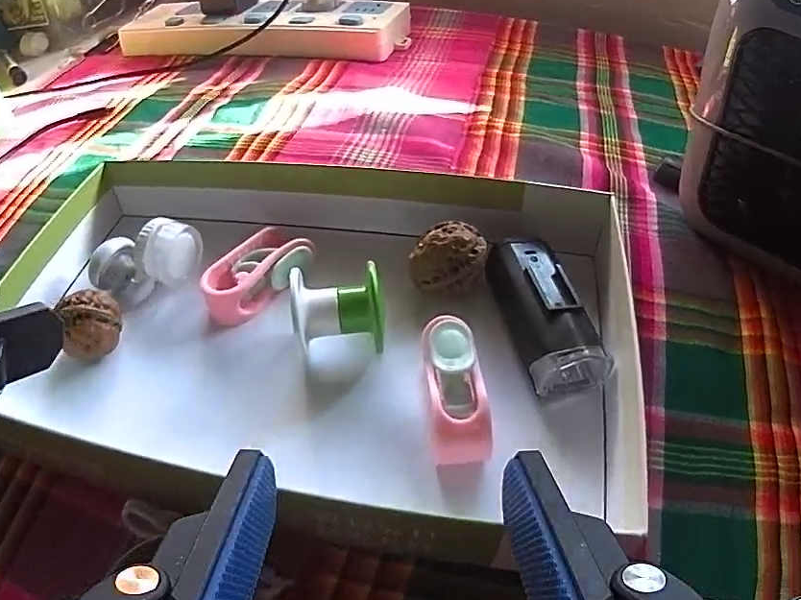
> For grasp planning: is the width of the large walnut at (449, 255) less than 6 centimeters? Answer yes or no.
Yes.
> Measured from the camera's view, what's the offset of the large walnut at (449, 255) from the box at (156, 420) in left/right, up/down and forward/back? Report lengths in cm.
right by 10.7, up by 6.0, forward by 1.7
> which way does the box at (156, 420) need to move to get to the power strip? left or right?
right
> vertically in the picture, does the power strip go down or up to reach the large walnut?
down
